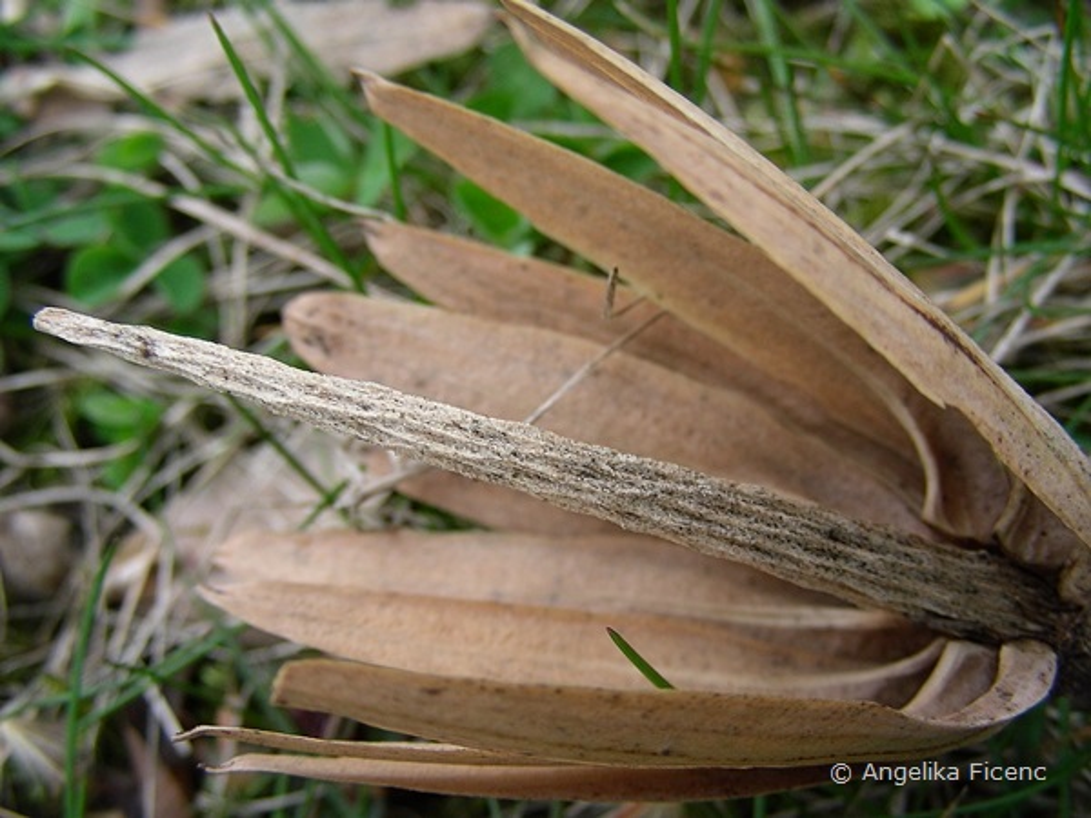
How far does the curved dry petal-like scale located at (662, 718) lie from the point of view of this shot? Measure in mm.

75

Given the green grass blade located at (282, 160) and point (762, 179), return the one farther from the camera.

green grass blade located at (282, 160)

Between point (130, 64) and the dried plant stem located at (624, 491), which is further from where the shot was taken?

point (130, 64)

I'd like the distance from the camera to point (110, 444). Measure in mm.

129

Where along the depth axis is point (917, 428), counting from the camera? Measure in mm.

88

Find the distance between the green grass blade located at (282, 160) and the curved dry petal-like scale located at (662, 718). Measure in mm.

53

